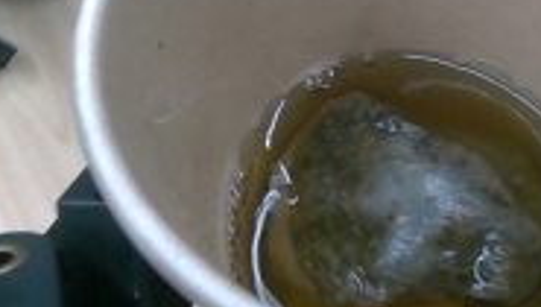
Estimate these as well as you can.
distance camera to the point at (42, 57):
15 inches
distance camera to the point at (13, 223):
13 inches
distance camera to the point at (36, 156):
14 inches
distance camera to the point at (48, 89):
15 inches
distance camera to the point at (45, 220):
13 inches
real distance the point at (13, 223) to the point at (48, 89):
3 inches
